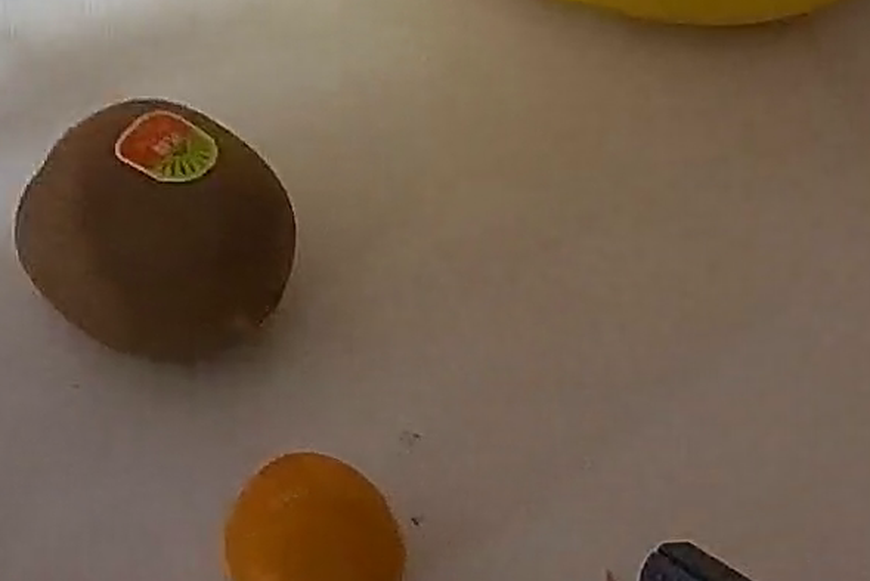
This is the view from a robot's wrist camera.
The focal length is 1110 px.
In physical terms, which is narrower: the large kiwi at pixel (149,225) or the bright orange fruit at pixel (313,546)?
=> the bright orange fruit
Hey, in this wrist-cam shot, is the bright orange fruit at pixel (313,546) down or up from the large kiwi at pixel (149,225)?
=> down
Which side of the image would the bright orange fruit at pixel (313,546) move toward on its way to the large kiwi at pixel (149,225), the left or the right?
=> left
